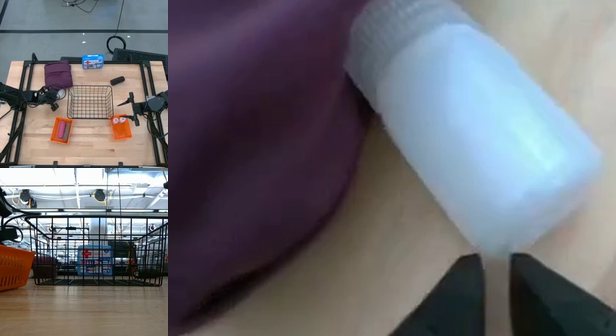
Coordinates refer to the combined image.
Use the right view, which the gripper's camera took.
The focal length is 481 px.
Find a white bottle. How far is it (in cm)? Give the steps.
Pixel: (470, 136)
Endpoints: (408, 163), (517, 65)
Apparent size = √((517 − 408)² + (163 − 65)²) = 147 px
Real size ≈ 3.5 cm
Distance from the camera = focal length × real size / apparent size = 481 × 3.5 / 147 = 11.5 cm
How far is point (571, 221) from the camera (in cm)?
12.0
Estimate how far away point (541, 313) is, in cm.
7.9
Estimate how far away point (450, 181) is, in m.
0.11
